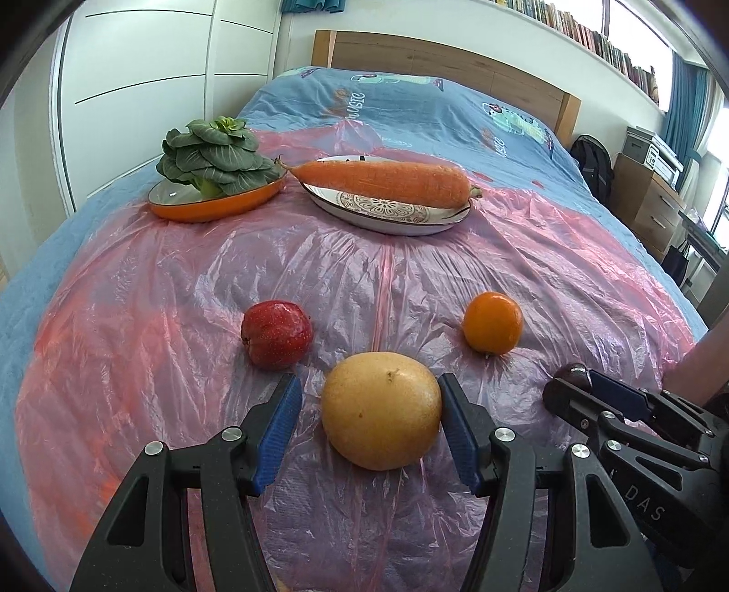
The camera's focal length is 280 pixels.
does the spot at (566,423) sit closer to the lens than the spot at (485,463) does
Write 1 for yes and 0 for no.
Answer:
0
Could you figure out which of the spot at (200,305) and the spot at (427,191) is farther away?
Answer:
The spot at (427,191) is the more distant one.
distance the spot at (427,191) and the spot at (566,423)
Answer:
I get 239 millimeters.
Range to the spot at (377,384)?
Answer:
It's 97 millimeters away.
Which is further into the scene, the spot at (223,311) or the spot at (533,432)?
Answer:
The spot at (223,311), it's more distant.
